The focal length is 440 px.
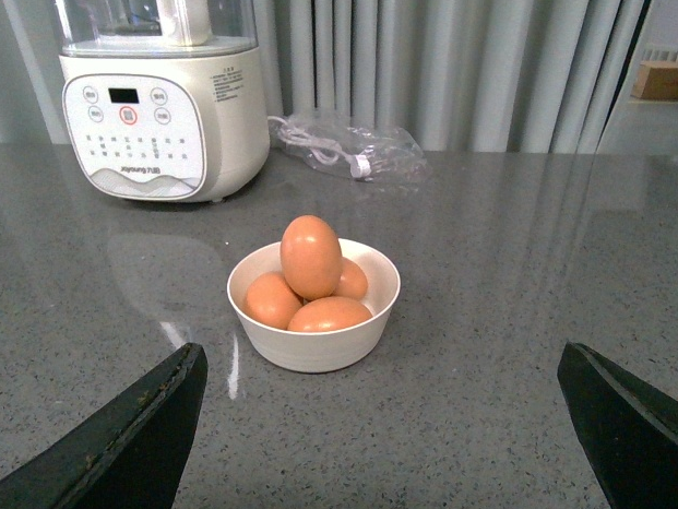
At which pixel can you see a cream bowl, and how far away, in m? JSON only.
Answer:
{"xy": [317, 356], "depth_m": 0.270}

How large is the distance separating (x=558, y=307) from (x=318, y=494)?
24.3 centimetres

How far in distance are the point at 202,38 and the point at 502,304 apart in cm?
38.9

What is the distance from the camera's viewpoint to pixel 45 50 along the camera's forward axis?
68.1 cm

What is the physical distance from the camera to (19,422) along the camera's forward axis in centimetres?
25.5

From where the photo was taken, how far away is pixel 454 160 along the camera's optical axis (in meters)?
0.675

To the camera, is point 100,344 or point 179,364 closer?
point 179,364

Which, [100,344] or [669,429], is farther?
[100,344]

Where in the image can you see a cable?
[360,166]

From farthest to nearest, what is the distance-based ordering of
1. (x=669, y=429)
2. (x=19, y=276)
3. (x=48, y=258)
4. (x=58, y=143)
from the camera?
(x=58, y=143)
(x=48, y=258)
(x=19, y=276)
(x=669, y=429)

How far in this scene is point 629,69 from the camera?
63.7cm

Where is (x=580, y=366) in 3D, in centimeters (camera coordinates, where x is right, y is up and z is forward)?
(5.2, -2.4, 9.3)

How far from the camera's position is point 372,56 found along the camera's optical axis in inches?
25.75

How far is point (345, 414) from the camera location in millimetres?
260

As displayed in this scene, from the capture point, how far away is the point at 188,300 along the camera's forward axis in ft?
1.177

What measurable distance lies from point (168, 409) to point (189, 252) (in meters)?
0.363

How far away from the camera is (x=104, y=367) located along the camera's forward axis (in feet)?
0.962

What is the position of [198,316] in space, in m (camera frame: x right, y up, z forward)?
(-0.111, -0.049, 0.342)

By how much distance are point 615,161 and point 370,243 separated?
47.3 centimetres
